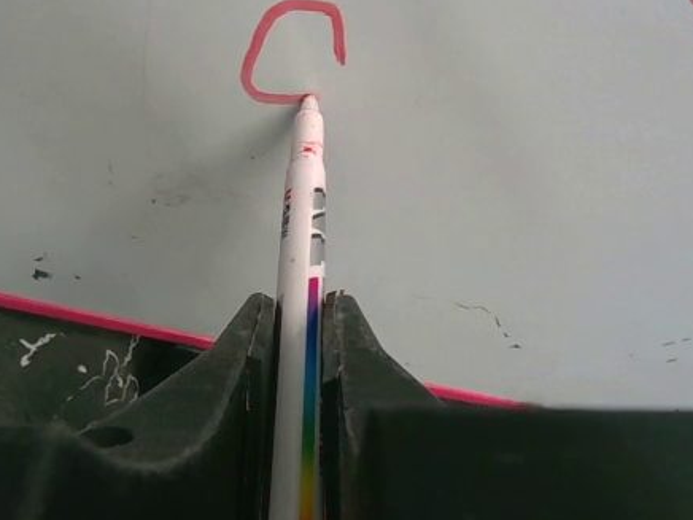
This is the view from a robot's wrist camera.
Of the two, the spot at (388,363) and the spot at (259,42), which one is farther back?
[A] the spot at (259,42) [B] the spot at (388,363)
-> [A] the spot at (259,42)
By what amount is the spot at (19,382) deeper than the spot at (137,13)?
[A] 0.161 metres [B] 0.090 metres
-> [B] 0.090 metres
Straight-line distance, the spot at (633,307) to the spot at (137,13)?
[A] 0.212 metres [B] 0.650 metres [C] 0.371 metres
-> [A] 0.212 metres
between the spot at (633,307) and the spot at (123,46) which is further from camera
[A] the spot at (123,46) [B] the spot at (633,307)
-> [B] the spot at (633,307)
